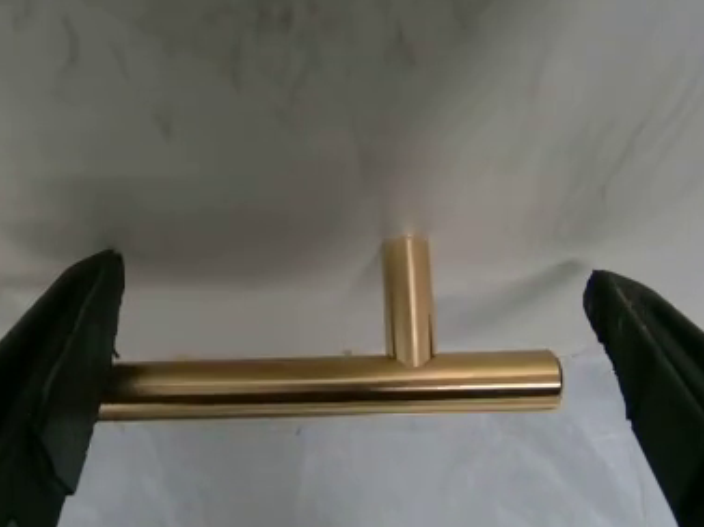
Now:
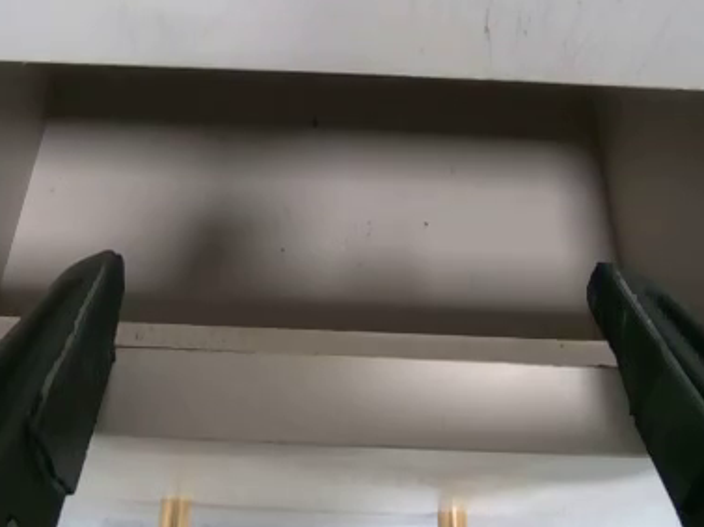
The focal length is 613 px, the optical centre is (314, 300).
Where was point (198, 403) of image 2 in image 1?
out of view
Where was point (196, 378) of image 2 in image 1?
out of view
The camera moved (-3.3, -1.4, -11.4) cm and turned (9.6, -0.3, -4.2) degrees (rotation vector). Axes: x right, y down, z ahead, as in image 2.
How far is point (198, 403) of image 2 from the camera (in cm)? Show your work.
Match in image 1: out of view, so can't triangulate
Depth by eye ≈ 14.6 cm
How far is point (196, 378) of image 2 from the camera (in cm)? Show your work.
Match in image 1: out of view, so can't triangulate
Depth by eye ≈ 14.7 cm
